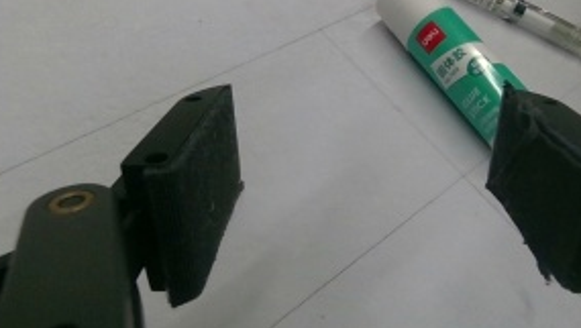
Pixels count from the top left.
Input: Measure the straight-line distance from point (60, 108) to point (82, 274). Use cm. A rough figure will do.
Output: Around 12 cm
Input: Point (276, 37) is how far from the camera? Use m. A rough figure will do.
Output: Around 0.20 m
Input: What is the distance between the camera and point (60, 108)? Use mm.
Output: Around 167 mm
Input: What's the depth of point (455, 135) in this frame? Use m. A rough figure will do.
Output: Around 0.18 m
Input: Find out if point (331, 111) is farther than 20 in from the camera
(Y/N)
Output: N
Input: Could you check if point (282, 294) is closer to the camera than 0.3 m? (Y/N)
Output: Y
